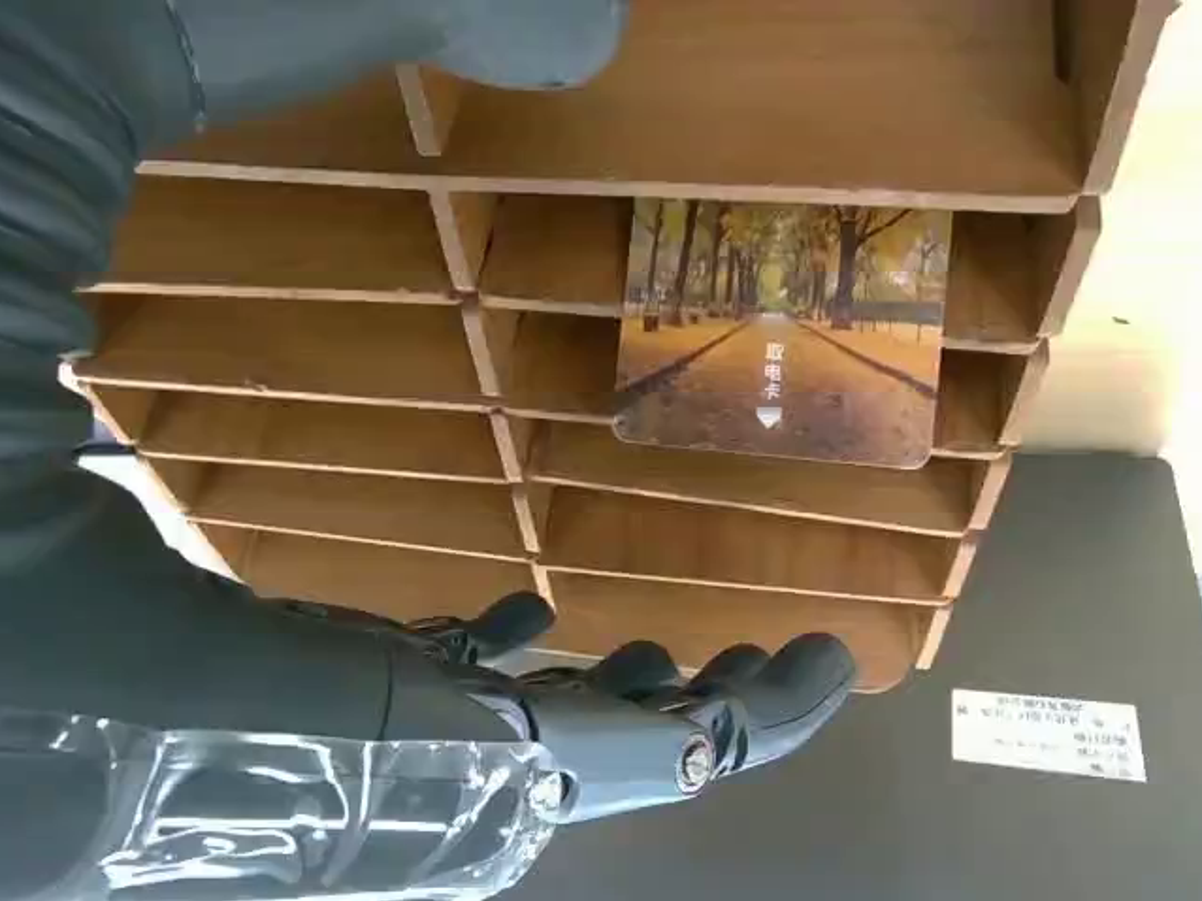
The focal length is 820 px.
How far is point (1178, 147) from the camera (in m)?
0.23
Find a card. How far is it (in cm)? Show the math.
Location: (786, 293)
Edges: (624, 313), (939, 341)
Span in the image = √((939 − 624)² + (341 − 313)²) = 316 px
Physical span ≈ 5.2 cm
Depth = focal length × physical span / span in the image = 820 × 5.2 / 316 = 13.5 cm
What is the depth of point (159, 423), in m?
0.20
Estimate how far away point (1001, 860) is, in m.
0.28
